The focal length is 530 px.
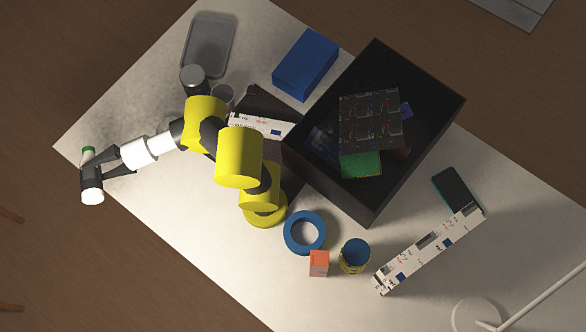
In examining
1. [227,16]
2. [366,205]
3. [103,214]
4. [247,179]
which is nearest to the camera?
[247,179]

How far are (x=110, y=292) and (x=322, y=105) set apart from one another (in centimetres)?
134.7

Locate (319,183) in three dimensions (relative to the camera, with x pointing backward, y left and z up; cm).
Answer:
(-141.3, -7.1, -4.7)

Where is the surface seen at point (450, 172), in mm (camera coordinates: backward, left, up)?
(-1495, -443, -18)

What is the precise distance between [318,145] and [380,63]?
1.047 feet

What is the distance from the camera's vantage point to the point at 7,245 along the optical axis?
231.0 centimetres

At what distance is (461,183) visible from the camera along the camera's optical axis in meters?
1.484

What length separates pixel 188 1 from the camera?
2.713m

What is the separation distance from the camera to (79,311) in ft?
7.256

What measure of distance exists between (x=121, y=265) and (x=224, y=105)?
1313mm

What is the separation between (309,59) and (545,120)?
4.719 feet

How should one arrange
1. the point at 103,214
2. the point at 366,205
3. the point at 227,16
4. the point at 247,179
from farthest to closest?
1. the point at 103,214
2. the point at 227,16
3. the point at 366,205
4. the point at 247,179

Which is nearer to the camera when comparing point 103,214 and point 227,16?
point 227,16

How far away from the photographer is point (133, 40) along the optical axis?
264.3cm

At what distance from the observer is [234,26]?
1653mm

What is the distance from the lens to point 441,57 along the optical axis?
2.577 m

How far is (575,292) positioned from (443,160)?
0.478 m

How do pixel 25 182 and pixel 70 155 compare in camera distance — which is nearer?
pixel 70 155

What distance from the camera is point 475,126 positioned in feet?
8.053

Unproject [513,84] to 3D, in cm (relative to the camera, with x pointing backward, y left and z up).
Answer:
(-252.2, -104.1, 38.4)

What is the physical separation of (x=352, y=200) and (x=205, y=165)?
1.483 feet

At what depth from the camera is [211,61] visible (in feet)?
5.363

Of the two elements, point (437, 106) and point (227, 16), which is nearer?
point (437, 106)
